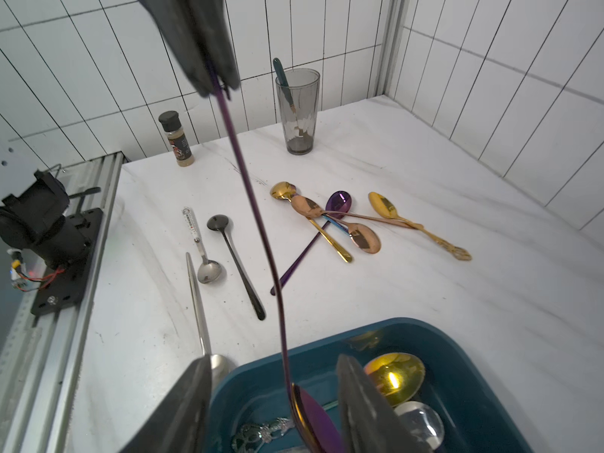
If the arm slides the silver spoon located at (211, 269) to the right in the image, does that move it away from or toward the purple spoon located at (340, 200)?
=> toward
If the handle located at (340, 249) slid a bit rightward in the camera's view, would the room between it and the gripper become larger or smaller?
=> larger
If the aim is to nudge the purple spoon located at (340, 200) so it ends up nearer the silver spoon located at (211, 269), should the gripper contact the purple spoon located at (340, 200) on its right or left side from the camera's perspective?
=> right
